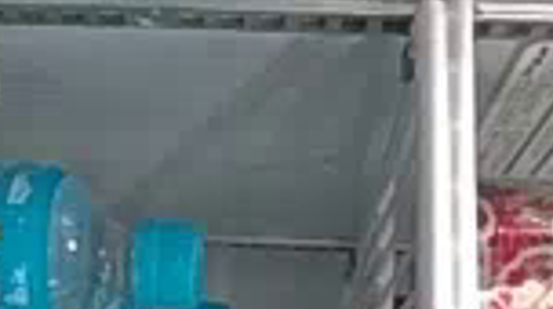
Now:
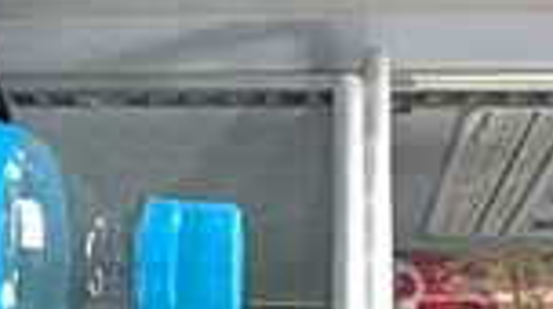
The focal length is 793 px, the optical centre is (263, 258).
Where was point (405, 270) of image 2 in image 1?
[479, 202]
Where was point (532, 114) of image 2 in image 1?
out of view
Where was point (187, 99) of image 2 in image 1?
[244, 23]
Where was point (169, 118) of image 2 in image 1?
[220, 41]
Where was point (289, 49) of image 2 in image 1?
out of view
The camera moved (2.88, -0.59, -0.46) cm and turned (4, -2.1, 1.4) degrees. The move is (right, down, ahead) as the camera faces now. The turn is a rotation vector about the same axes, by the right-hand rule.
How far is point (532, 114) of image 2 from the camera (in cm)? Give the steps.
Same point in image 1: out of view, so can't triangulate
Estimated depth ≈ 29.0 cm
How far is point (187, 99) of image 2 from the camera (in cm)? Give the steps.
Same point in image 1: (244, 23)
Lens distortion: small
Corrected for the turn = (244, 23) rotated by (-4, 2.1, -1.4) degrees = (268, 82)
Disparity in x = 268 − 187 = 81 px
Pixels from centre = 268 − 263 = 5 px
Depth = (focal length × move right − pixels from centre × move ahead) / disparity = (793 × 2.88 − 5 × (-0.46)) / 81 = (2283.84 − (-2.3)) / 81 = 2286.14 / 81 = 28.2 cm
